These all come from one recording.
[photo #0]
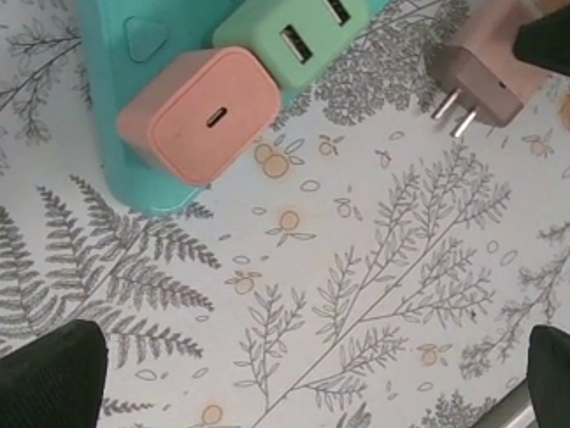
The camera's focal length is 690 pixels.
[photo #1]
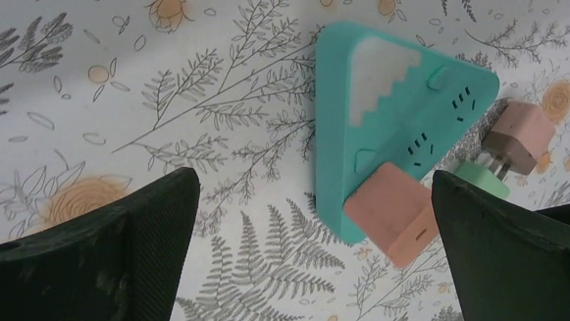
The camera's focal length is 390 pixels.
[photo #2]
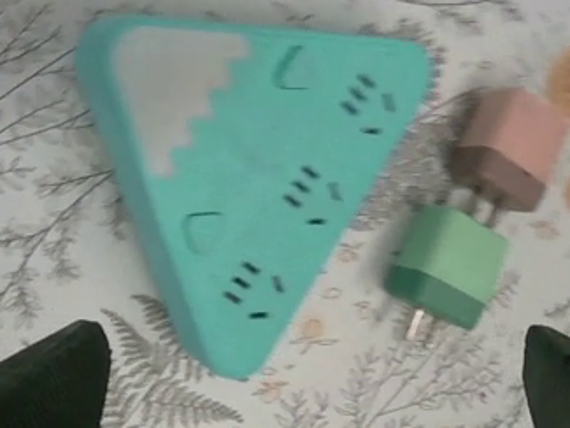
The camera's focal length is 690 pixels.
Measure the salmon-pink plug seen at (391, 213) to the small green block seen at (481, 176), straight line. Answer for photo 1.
~13 centimeters
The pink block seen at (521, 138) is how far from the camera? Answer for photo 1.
Estimated at 29 centimeters.
